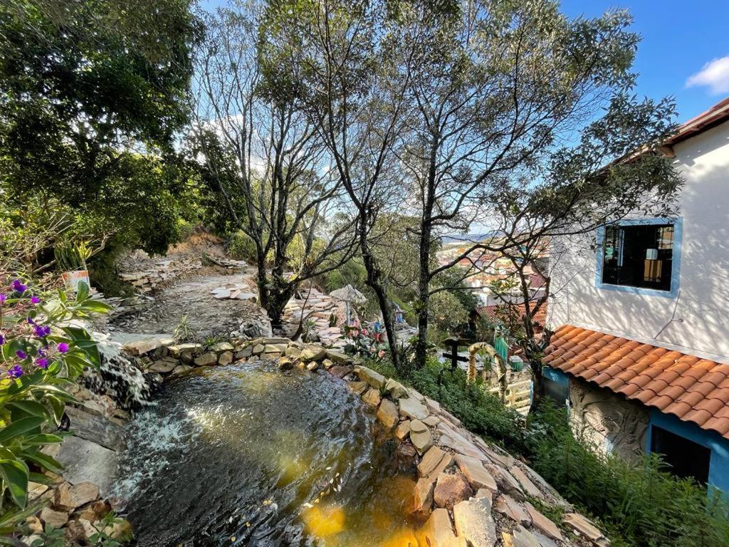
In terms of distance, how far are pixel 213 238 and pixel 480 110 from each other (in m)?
15.2

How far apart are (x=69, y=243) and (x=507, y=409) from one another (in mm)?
8921

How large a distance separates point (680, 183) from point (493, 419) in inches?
166

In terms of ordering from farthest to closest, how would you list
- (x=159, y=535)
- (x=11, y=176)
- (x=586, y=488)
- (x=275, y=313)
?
1. (x=275, y=313)
2. (x=11, y=176)
3. (x=586, y=488)
4. (x=159, y=535)

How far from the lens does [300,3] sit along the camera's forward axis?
11.4 feet

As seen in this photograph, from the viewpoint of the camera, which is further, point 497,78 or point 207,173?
point 207,173

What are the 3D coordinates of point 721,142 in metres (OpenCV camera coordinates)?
(5.17, -1.90, 4.10)

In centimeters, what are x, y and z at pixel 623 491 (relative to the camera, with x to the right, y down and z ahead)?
(257, 215, 280)

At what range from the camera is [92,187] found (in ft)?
15.4

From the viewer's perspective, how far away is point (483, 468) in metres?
2.44

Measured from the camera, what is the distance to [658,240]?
489cm

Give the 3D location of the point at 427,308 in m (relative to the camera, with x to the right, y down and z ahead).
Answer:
(1.13, 0.63, 5.08)

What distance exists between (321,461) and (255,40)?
7.54m

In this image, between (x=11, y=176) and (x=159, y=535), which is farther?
(x=11, y=176)

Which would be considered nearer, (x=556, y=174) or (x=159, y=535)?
(x=159, y=535)

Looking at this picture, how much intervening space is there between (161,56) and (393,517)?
22.3ft

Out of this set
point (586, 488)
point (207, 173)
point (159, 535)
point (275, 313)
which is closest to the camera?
point (159, 535)

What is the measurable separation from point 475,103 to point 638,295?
14.6 ft

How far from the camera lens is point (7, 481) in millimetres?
1008

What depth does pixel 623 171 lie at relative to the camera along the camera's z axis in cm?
374

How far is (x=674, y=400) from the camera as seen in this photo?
3777 mm

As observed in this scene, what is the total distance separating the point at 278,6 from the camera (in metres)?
3.62

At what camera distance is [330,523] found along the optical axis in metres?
2.10
